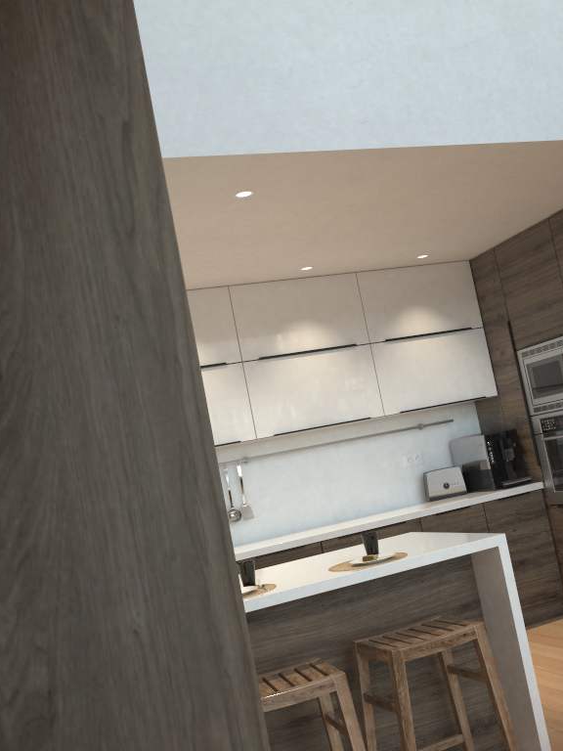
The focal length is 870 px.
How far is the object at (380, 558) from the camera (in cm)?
318.4
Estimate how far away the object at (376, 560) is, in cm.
322.6
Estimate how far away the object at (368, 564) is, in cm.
326.3
